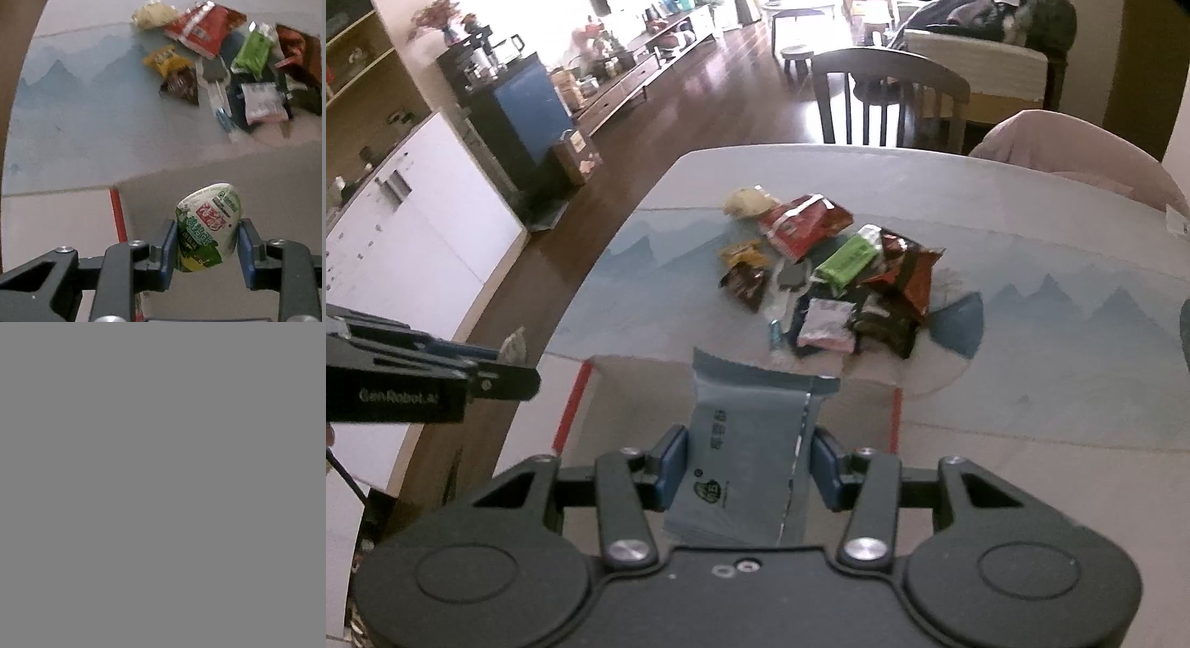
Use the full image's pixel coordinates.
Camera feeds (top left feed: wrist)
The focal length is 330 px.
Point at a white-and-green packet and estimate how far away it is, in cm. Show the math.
Location: (208, 226)
Endpoints: (208, 186), (208, 268)
Size in the image = 268 - 186 = 82 px
Actual size ≈ 3.8 cm
Depth = focal length · actual size / size in the image = 330 · 3.8 / 82 = 15.3 cm
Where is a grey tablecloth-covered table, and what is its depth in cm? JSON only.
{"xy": [69, 129], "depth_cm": 44.3}
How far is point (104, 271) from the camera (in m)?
0.084
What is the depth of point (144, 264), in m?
0.105
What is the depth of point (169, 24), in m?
0.510
